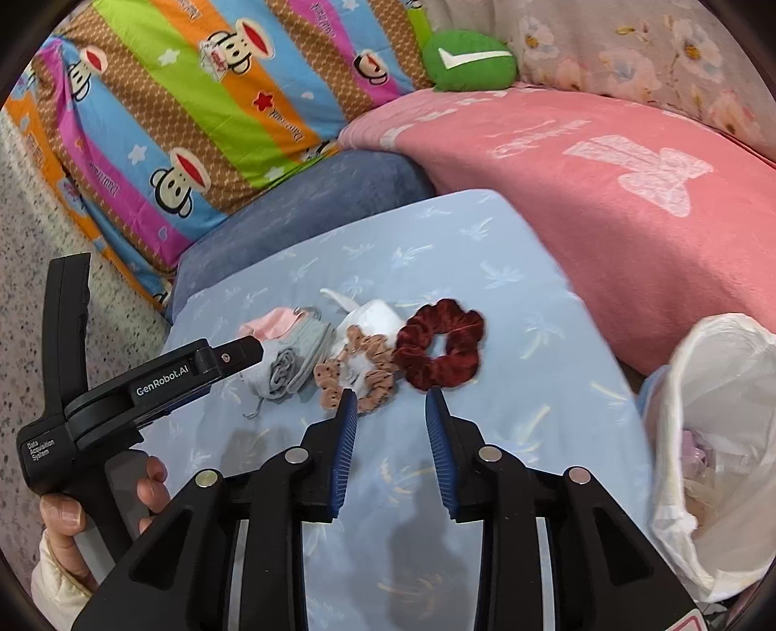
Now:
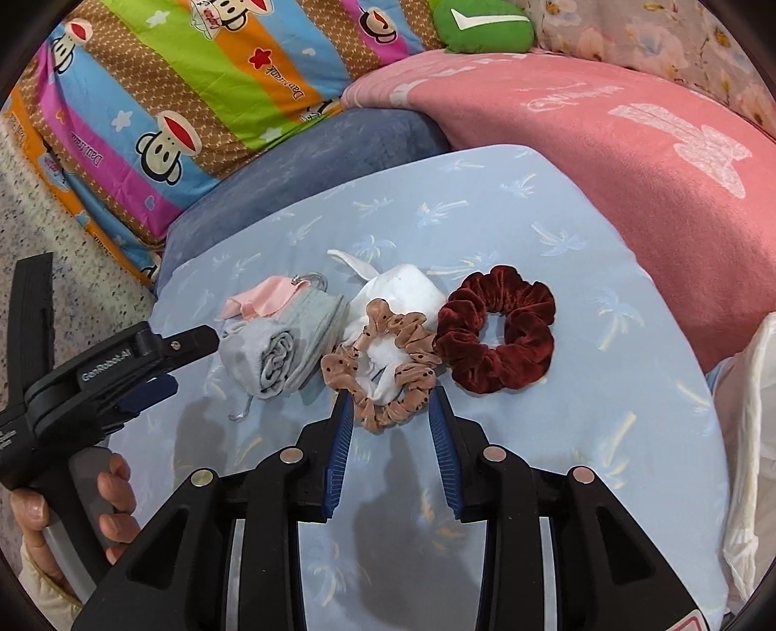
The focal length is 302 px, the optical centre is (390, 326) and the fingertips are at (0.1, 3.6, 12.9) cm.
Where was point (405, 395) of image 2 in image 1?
[372, 392]
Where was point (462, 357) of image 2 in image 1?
[410, 365]
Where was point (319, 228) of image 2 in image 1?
[315, 269]
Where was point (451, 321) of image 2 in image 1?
[404, 339]
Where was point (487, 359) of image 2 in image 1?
[428, 366]
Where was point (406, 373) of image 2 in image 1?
[372, 376]
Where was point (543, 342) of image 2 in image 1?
[468, 353]
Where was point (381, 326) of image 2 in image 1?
[356, 344]
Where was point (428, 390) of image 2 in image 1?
[387, 388]
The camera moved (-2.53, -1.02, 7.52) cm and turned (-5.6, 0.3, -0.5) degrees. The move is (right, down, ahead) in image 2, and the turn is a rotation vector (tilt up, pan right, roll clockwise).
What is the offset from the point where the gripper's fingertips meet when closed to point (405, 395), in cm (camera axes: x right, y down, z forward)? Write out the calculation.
In image 1: (372, 392)
Lens distortion: small
Corrected for the turn = (372, 392) rotated by (5.6, -0.3, 0.5) degrees = (370, 361)
Parallax in x = 370 − 405 = -35 px
Pixels from centre = 370 − 390 = -20 px
Depth = (focal length × move right − pixels from centre × move ahead) / parallax = (302 × (-2.53) − (-20) × 7.52) / (-35) = (-764.06 − (-150.4)) / (-35) = -613.66 / (-35) = 17.5 cm
Right of the camera = (x − centre x) × depth / focal length = (405 − 390) × 17.5 / 302 = 0.9 cm
Down from the camera = (y − centre y) × depth / focal length = (395 − 326) × 17.5 / 302 = 4.0 cm
From the fingertips = (right, down, depth) − fingertips = (0.9, 4.0, 17.5) − (0.1, 3.6, 12.9) = (0.8, 0.4, 4.6) cm
If I closed now, would that point be between the fingertips? no
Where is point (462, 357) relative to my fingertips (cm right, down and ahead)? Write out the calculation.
In image 1: (410, 365)
Lens distortion: small
Corrected for the turn = (410, 365) rotated by (5.6, -0.3, 0.5) degrees = (408, 335)
Parallax in x = 408 − 462 = -54 px
Pixels from centre = 408 − 390 = 18 px
Depth = (focal length × move right − pixels from centre × move ahead) / parallax = (302 × (-2.53) − 18 × 7.52) / (-54) = (-764.06 − 135.36) / (-54) = -899.42 / (-54) = 16.7 cm
Right of the camera ≈ 4.1 cm
Down from the camera ≈ 1.8 cm
From the fingertips = (right, down, depth) − fingertips = (4.1, 1.8, 16.7) − (0.1, 3.6, 12.9) = (4.0, -1.8, 3.8) cm
If I closed now, would that point be between the fingertips? no
